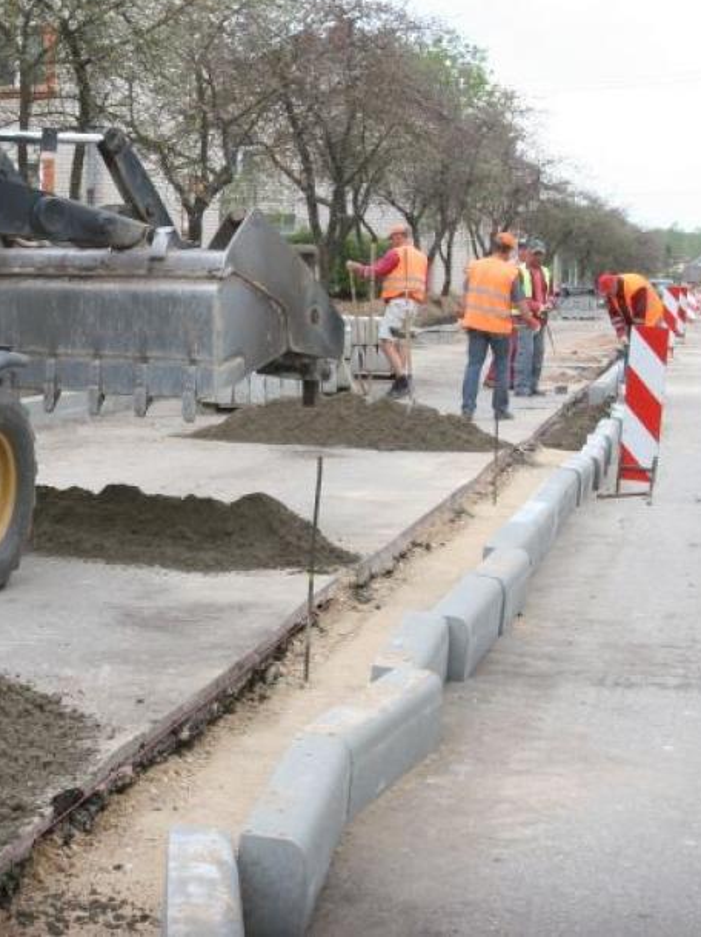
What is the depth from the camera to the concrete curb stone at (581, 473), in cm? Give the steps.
Opposite edges: (573, 455), (590, 500)
True span parallel to the image plane ≈ 35.0 cm
Apparent span = sqrt((590 - 573)^2 + (500 - 455)^2) = 48 px
Focal length ≈ 1730 px
Depth = focal length * true span / apparent span = 1730 * 35.0 / 48 = 1261.5 cm
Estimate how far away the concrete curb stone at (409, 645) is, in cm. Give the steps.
Opposite edges: (372, 663), (447, 663)
True span parallel to the image plane ≈ 27.7 cm
Apparent span = 447 - 372 = 75 px
Depth = focal length * true span / apparent span = 1730 * 27.7 / 75 = 638.9 cm
